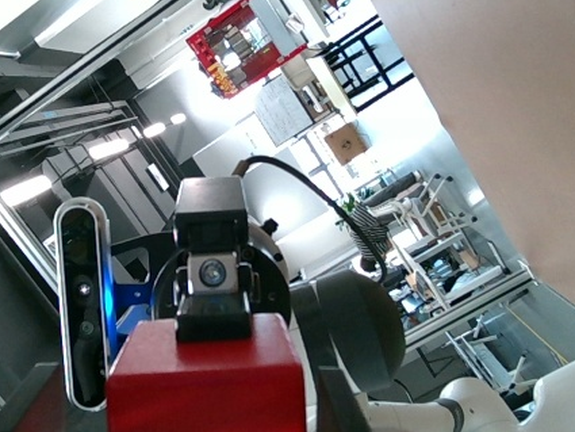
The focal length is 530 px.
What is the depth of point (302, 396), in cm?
13.9
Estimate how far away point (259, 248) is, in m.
0.250
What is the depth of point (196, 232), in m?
0.178
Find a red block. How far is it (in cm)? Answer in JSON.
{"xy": [207, 415], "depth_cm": 13.7}
